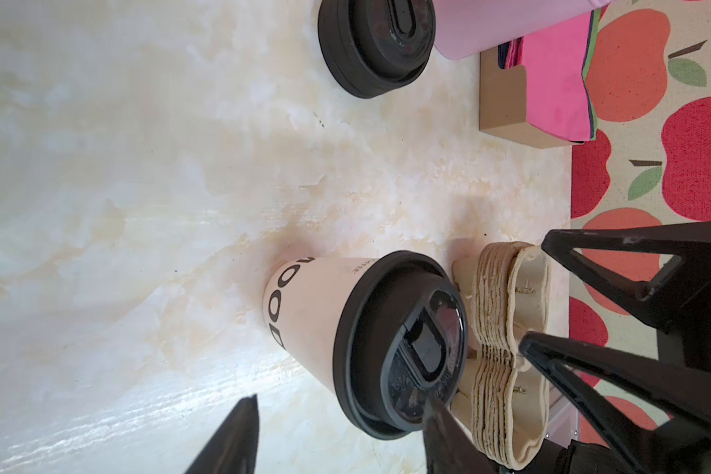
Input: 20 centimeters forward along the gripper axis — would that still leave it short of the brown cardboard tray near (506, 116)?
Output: yes
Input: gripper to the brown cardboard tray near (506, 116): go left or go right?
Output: I'd say right.
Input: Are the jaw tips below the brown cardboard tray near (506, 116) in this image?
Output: Yes.
